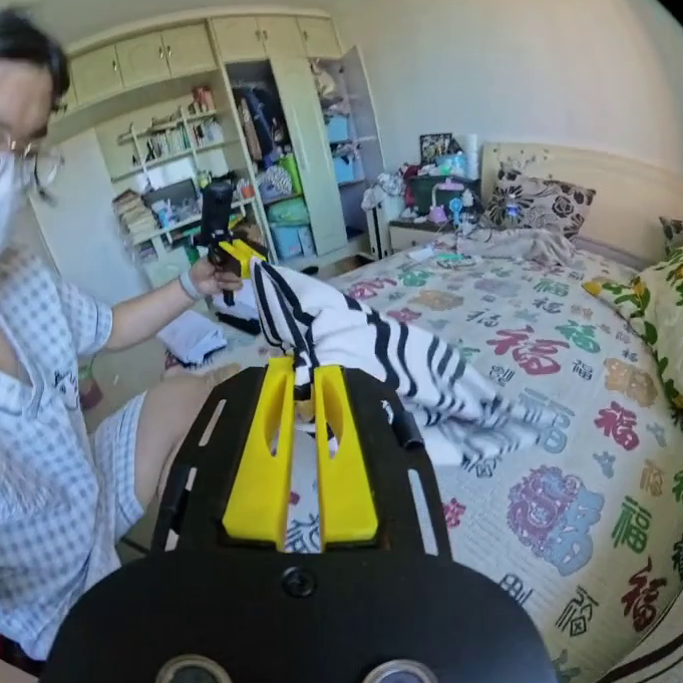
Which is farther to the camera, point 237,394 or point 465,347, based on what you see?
point 465,347

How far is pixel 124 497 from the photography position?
299mm

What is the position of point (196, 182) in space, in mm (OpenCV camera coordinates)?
(-1176, -1384, 1976)

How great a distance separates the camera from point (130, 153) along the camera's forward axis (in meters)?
1.60

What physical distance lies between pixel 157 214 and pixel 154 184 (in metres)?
0.36

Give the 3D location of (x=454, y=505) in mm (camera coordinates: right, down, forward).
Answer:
(160, 215, 327)

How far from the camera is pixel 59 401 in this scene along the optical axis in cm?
21.6

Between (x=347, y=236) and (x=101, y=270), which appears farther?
(x=347, y=236)

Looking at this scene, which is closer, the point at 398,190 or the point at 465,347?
the point at 465,347

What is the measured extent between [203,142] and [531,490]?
281.0 centimetres

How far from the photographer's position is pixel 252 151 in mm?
1841

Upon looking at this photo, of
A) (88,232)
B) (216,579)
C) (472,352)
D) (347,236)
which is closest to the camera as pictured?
(216,579)

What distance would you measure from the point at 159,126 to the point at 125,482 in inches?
101.73

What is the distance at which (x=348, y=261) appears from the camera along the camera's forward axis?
2.65 m

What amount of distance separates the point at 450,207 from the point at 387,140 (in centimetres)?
104.1

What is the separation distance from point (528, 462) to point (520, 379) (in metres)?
0.19

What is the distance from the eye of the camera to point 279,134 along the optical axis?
6.511ft

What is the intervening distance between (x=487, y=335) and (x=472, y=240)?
0.81m

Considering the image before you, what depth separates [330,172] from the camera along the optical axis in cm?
220.1

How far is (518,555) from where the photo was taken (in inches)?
9.90

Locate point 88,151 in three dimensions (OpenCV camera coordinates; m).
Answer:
(-1.964, -1.636, 1.389)

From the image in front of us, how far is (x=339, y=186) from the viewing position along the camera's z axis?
244.5 cm

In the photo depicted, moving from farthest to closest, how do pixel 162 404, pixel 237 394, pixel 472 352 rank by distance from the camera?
pixel 472 352
pixel 162 404
pixel 237 394
